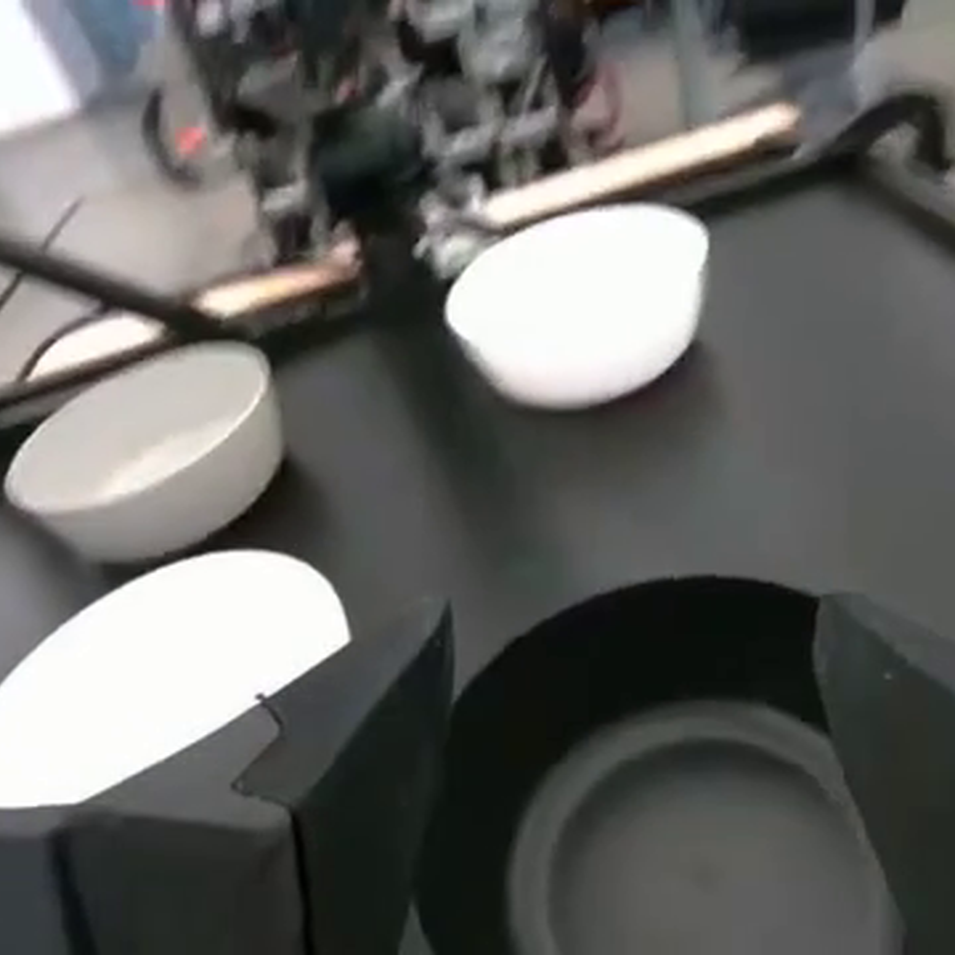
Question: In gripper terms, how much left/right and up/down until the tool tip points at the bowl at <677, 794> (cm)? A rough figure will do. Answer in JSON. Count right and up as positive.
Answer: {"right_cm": 4, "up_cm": -17}

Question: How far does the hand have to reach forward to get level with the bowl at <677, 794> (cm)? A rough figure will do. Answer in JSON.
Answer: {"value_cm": 16}

